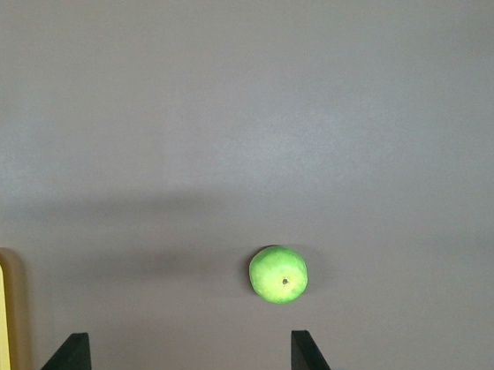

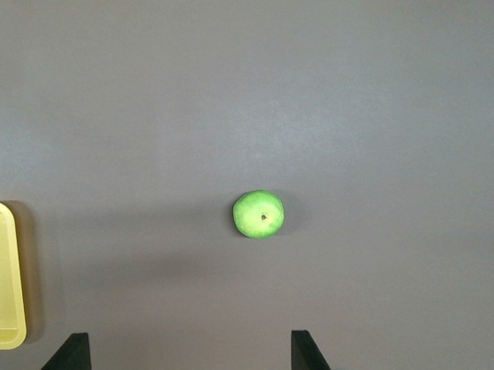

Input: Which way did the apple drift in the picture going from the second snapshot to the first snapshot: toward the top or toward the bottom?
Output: toward the bottom
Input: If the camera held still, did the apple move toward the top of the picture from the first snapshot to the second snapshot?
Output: yes
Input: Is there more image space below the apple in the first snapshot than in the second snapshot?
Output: no
